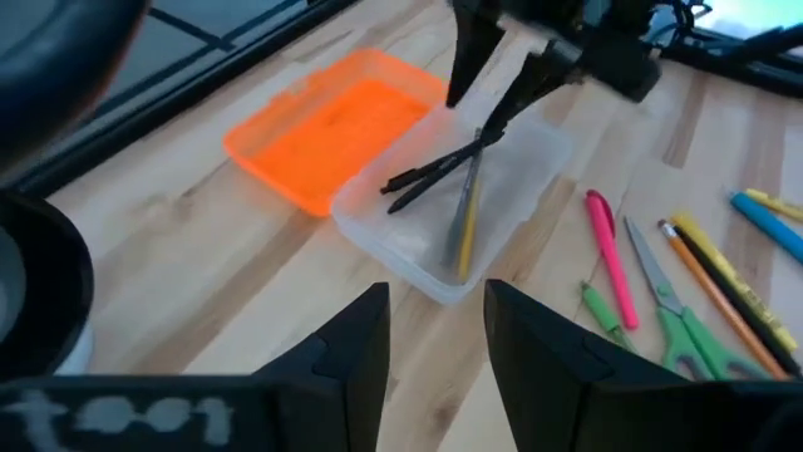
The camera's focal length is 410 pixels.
State the lateral offset of the pencil at (740, 327) with respect to the gripper tips. Use inches. Roughly is fine. Answer: Right 10 inches.
How far should the hand move laterally to line up with the green pen? Use inches. Roughly is fine. Answer: Right 6 inches.
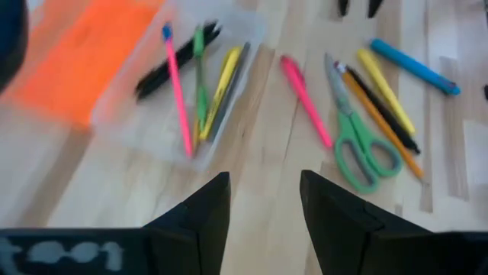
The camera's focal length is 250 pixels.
State the lateral offset of the green pen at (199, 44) with respect to the gripper tips. Use inches. Roughly is fine. Answer: Left 3 inches.
How far should the hand move laterally to line up with the pink marker at (295, 77)? Use inches. Roughly is fine. Answer: Right 2 inches.
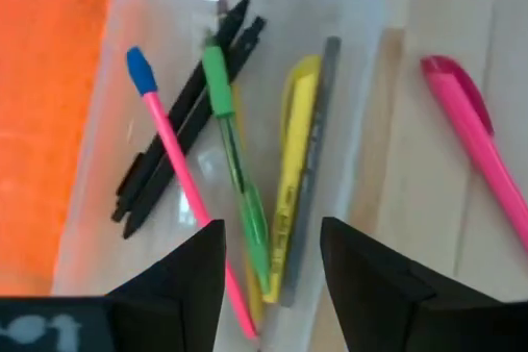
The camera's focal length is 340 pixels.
State the lateral offset of the pink marker at (453, 88) with respect to the gripper tips. Use inches. Roughly is fine. Answer: Right 4 inches.
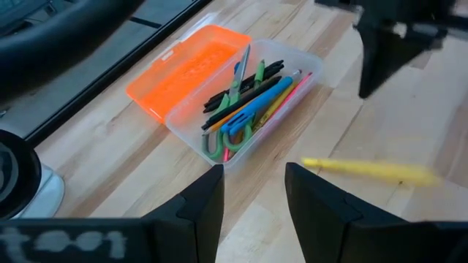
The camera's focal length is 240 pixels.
State the lateral offset of the orange lid with respect to the gripper tips. Use inches. Roughly is fine. Answer: Left 4 inches.
